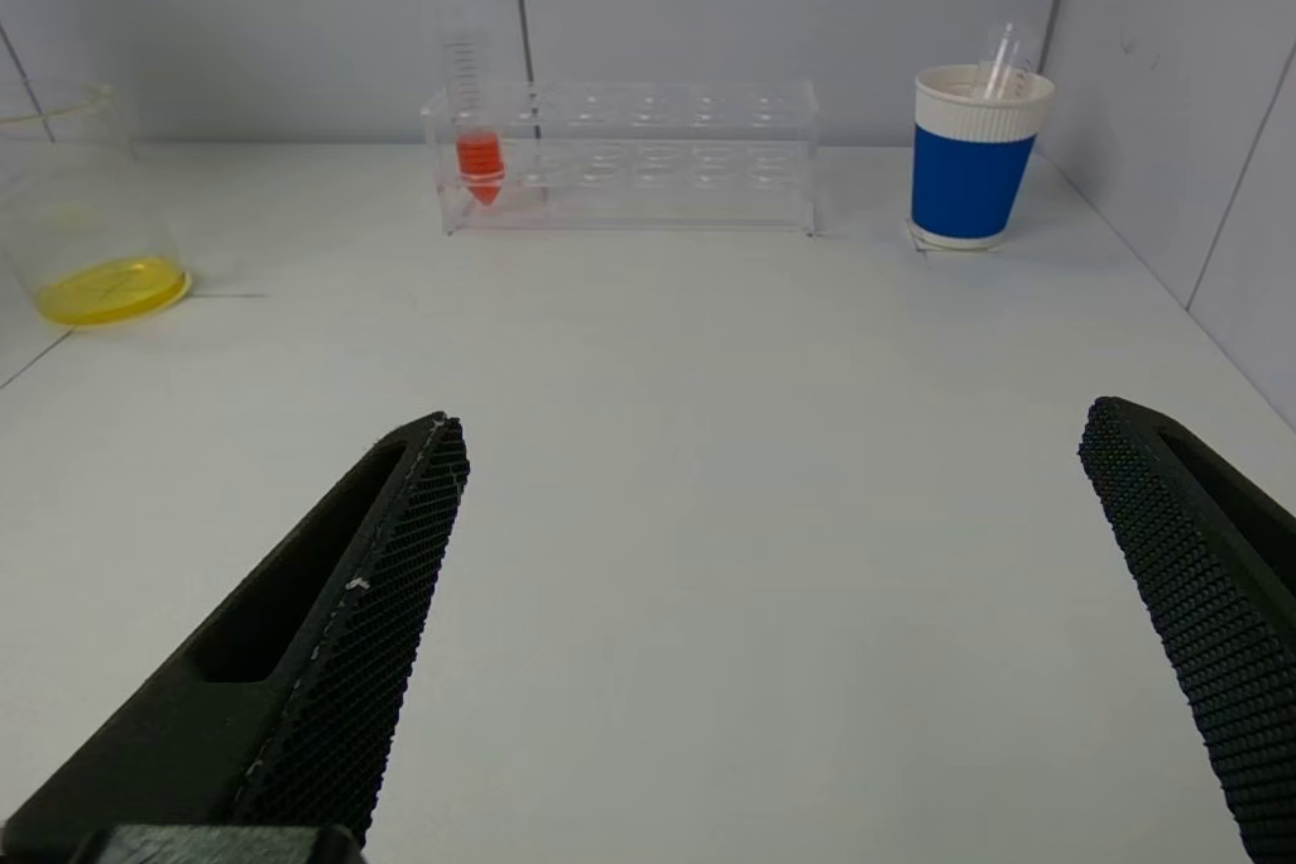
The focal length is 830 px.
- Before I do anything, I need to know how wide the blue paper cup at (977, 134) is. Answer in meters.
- ~0.064 meters
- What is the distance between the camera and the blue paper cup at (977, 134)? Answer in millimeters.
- ~452 millimeters
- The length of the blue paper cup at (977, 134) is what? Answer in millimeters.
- ~111 millimeters
